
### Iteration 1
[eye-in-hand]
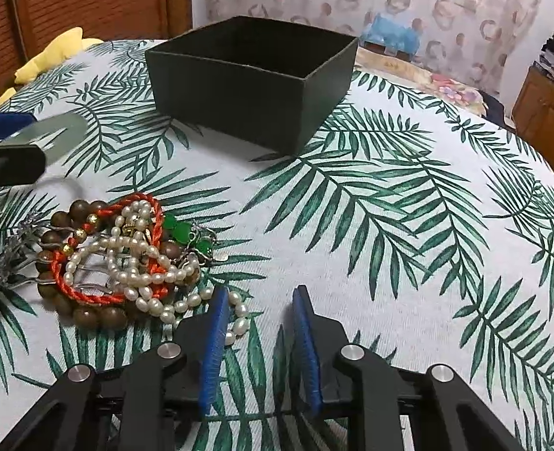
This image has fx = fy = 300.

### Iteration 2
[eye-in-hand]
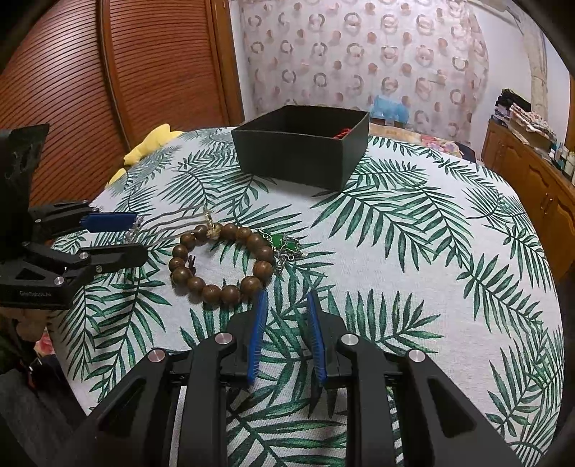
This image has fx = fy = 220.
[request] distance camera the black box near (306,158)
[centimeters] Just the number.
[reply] 20.3
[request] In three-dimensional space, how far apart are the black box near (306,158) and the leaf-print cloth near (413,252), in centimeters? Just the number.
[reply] 13.0
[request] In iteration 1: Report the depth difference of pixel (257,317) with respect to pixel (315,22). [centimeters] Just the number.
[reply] -158.2
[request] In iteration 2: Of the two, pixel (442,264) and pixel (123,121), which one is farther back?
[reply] pixel (123,121)
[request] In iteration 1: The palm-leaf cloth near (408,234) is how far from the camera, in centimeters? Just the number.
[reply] 16.0
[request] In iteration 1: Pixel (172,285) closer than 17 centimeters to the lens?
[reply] yes
